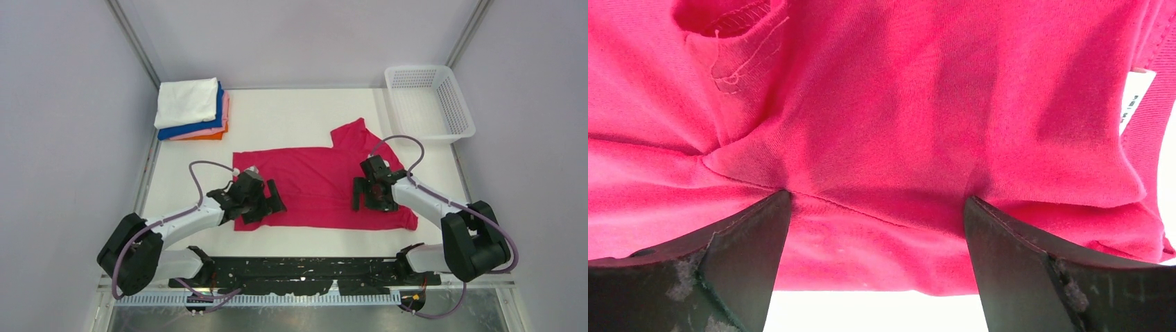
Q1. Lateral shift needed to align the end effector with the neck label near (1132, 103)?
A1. 101mm right

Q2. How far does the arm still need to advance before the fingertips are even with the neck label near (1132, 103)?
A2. 12mm

